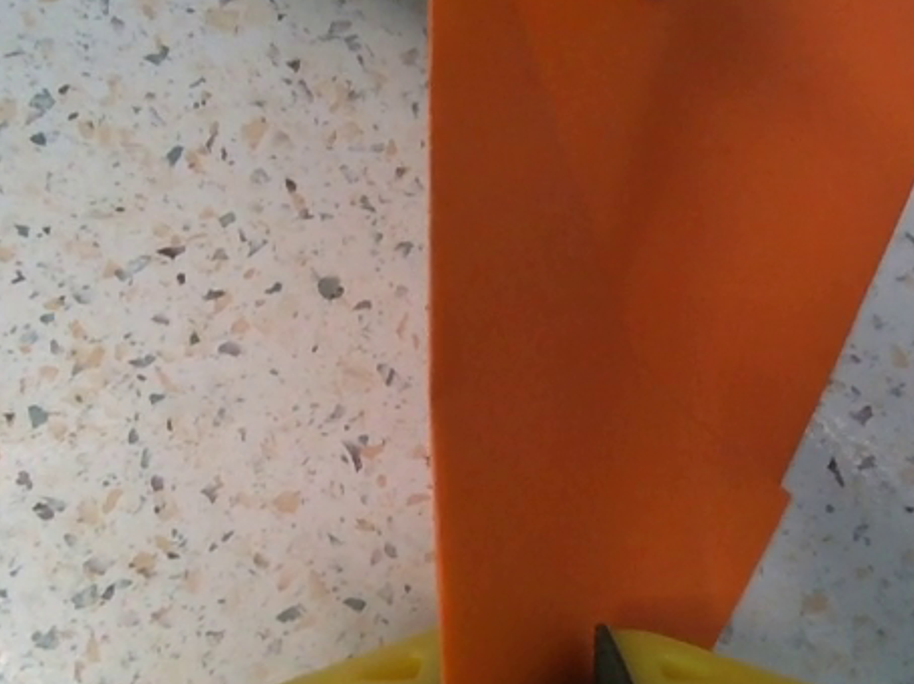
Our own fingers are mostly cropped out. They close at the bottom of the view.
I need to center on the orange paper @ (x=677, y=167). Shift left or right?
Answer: Pretty sure it's right.
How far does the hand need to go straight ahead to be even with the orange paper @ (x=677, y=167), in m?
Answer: Approximately 0.048 metres.
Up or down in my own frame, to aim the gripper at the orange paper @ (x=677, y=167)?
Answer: It's up in the gripper's frame.
